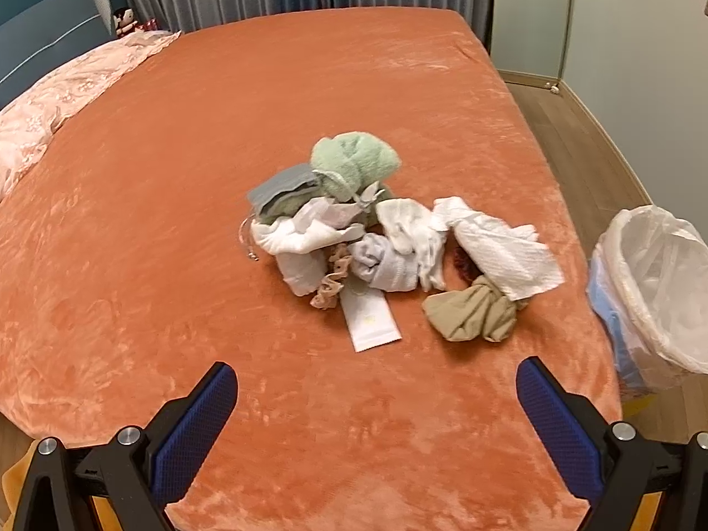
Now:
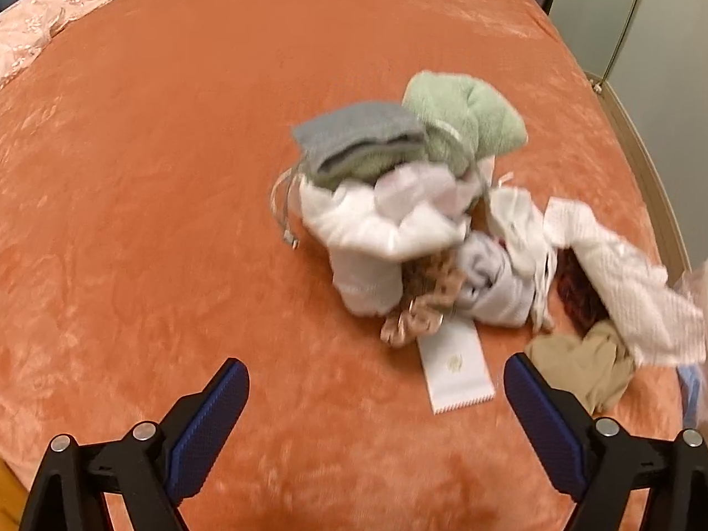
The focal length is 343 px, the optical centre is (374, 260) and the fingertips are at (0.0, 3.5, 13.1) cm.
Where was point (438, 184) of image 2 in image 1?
[323, 207]
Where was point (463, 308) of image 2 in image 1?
[367, 282]
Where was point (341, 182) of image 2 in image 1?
[276, 218]
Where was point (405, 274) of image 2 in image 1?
[328, 267]
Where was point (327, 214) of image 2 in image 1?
[267, 237]
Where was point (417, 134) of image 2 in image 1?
[312, 181]
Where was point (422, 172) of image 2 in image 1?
[314, 203]
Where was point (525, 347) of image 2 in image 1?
[422, 303]
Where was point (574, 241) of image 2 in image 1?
[448, 224]
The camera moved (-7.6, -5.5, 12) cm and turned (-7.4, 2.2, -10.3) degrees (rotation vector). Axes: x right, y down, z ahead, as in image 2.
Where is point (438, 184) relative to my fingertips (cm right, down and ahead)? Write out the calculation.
In image 1: (323, 207)
Lens distortion: small
Without the rotation = (323, 207) rotated by (7.4, -2.2, 10.3) degrees = (323, 150)
Shift in x = 323 - 438 = -115 px
Pixels from centre = 323 - 374 = -51 px
Depth = (focal length × move right - pixels from centre × move ahead) / shift = (343 × (-7.6) - (-51) × 12) / (-115) = (-2606.8 - (-612)) / (-115) = -1994.8 / (-115) = 17.3 cm
Right of the camera ≈ 3.4 cm
Down from the camera ≈ -4.0 cm
From the fingertips = (right, down, depth) - fingertips = (3.4, -4.0, 17.3) - (0.0, 3.5, 13.1) = (3.4, -7.5, 4.2) cm
Between the fingers? no
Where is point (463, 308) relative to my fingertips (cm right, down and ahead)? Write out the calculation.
In image 1: (367, 282)
Lens distortion: small
Without the rotation = (367, 282) rotated by (7.4, -2.2, 10.3) degrees = (354, 235)
Shift in x = 354 - 463 = -109 px
Pixels from centre = 354 - 374 = -20 px
Depth = (focal length × move right - pixels from centre × move ahead) / shift = (343 × (-7.6) - (-20) × 12) / (-109) = (-2606.8 - (-240)) / (-109) = -2366.8 / (-109) = 21.7 cm
Right of the camera ≈ 5.8 cm
Down from the camera ≈ 3.1 cm
From the fingertips = (right, down, depth) - fingertips = (5.8, 3.1, 21.7) - (0.0, 3.5, 13.1) = (5.8, -0.4, 8.6) cm
Between the fingers? no
